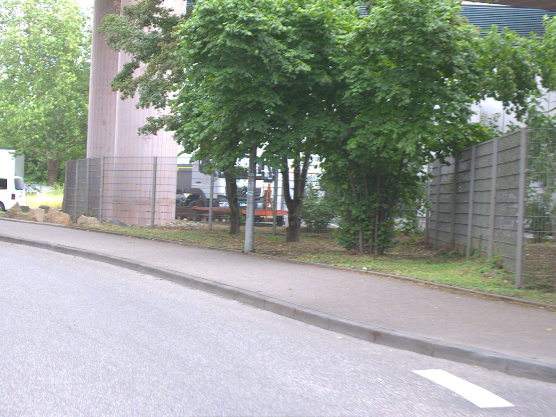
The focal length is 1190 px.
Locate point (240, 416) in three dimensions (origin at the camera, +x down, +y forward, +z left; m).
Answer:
(1.37, 7.94, 0.25)

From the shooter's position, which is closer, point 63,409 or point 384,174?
point 63,409

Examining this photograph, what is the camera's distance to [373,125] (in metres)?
21.9

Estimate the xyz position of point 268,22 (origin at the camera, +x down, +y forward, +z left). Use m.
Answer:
(-3.07, 19.76, 0.16)

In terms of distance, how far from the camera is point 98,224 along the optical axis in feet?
113

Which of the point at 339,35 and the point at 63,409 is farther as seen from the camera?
the point at 339,35

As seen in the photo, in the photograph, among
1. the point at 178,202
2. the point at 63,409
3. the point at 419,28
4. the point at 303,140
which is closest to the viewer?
the point at 63,409

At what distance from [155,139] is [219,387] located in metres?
28.3

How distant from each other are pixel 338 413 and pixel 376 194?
15765 mm

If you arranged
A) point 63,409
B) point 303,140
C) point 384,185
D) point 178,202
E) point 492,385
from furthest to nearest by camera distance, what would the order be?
point 178,202
point 384,185
point 303,140
point 492,385
point 63,409

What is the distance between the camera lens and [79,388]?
29.5 ft

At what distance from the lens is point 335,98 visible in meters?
22.4

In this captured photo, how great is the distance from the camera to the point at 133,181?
121ft

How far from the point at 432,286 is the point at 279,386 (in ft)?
26.3

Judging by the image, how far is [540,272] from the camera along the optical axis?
17015 mm

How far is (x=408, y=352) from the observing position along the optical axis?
35.4ft

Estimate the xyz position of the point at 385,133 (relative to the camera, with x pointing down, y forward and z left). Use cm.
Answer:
(-130, 2083, -189)

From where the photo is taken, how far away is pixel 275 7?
20.2 m

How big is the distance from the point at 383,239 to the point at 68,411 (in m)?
15.9

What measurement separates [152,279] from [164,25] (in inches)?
490

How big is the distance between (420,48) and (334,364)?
34.5 feet

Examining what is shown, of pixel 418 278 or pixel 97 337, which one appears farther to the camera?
pixel 418 278

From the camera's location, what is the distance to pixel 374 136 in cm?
2098
